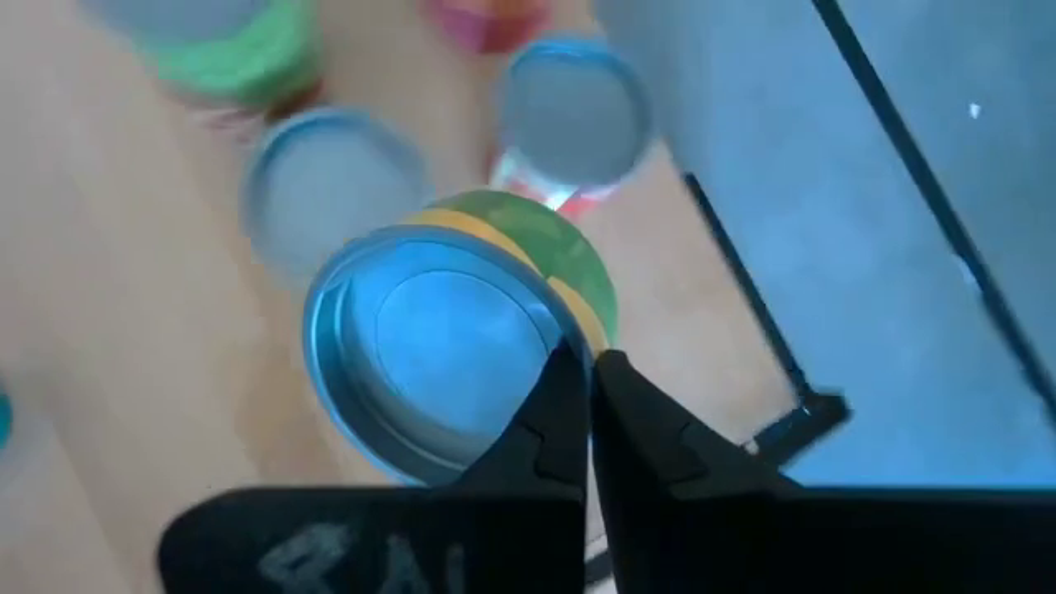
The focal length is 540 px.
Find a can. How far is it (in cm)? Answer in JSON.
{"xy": [578, 132], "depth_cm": 20.9}
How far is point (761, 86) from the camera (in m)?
1.439
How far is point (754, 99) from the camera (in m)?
1.429
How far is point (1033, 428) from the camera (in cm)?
148.8
